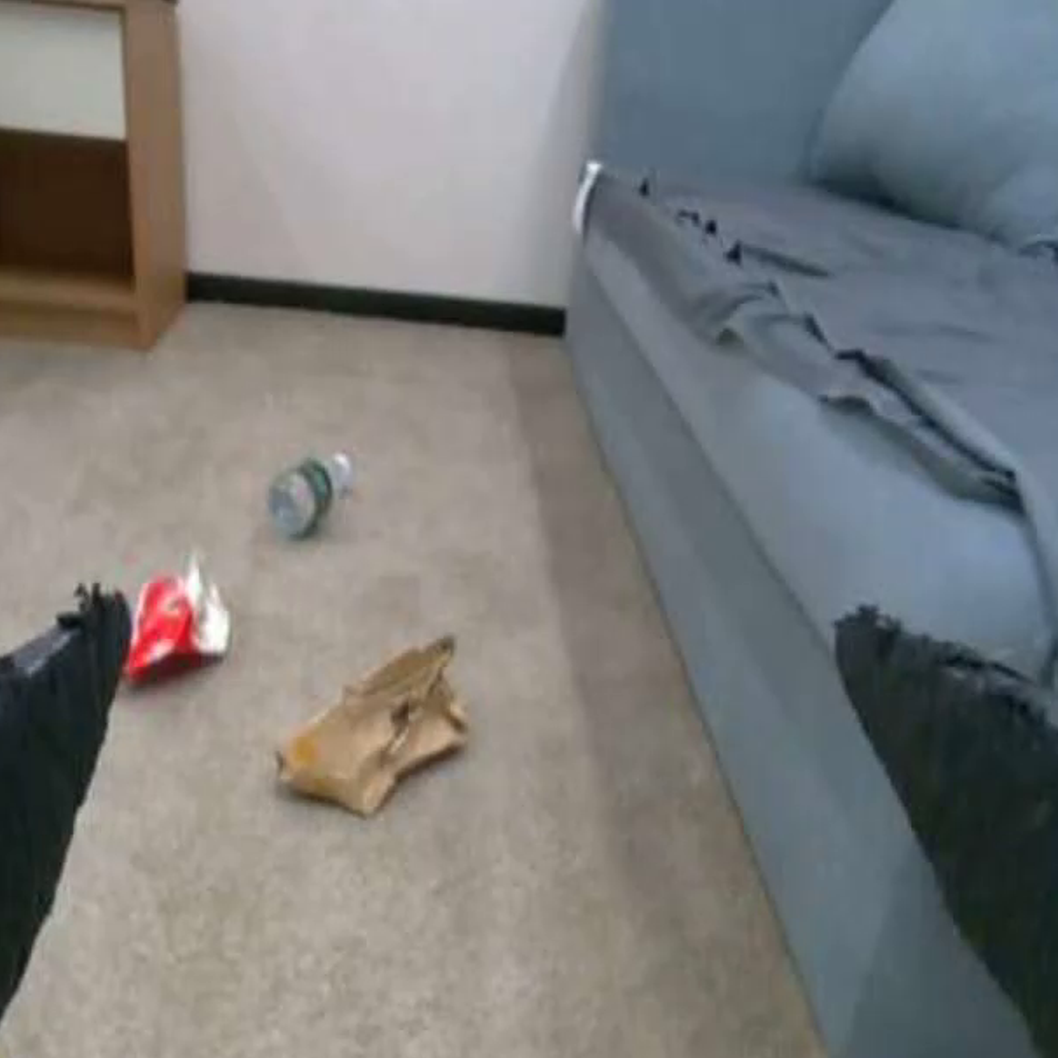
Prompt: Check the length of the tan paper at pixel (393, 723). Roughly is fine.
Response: It's about 16 cm long.

